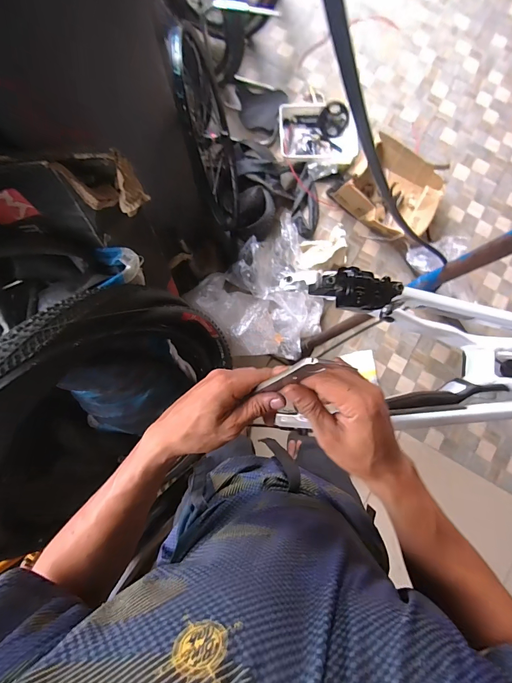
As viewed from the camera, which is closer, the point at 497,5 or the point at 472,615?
the point at 472,615

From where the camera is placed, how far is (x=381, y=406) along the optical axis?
1.019 ft

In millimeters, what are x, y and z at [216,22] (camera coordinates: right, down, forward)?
(-154, -1253, 1353)

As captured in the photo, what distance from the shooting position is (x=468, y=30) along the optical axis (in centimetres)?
167.2

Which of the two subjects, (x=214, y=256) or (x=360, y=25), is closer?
(x=214, y=256)

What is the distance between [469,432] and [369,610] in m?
1.379

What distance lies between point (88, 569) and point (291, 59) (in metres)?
2.024

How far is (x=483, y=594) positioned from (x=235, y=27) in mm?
1781

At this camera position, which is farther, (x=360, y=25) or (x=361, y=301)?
(x=360, y=25)

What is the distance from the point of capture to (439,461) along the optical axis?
1.333 metres

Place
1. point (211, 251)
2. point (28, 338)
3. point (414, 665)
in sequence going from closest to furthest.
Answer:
point (414, 665) → point (28, 338) → point (211, 251)

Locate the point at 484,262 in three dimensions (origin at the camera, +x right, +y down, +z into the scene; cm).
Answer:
(46.0, -15.9, 69.4)

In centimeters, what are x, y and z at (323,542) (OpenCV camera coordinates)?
(6.6, 19.6, 33.5)

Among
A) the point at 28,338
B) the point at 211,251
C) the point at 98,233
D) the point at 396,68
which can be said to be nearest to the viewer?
the point at 28,338

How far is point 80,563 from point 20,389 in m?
0.342

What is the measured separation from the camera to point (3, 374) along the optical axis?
539 millimetres

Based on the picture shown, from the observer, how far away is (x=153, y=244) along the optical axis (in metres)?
0.892

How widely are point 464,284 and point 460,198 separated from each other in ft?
1.615

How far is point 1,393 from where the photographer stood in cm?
53.5

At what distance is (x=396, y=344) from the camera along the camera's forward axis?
56.96 inches

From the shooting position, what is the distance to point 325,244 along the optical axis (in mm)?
1377

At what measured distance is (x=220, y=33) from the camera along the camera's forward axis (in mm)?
1375

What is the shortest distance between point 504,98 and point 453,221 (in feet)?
2.200
